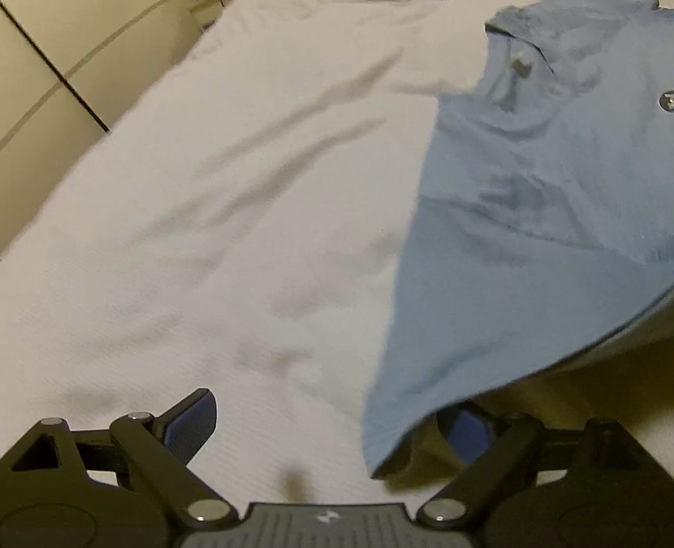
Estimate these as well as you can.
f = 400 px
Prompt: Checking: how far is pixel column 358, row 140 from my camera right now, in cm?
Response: 33.8 centimetres

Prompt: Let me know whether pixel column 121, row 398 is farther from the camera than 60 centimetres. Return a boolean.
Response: False

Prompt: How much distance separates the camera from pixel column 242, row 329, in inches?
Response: 9.8 inches

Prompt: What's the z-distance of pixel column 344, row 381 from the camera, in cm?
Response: 20.2 centimetres

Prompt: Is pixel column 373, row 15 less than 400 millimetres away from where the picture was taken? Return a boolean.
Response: False

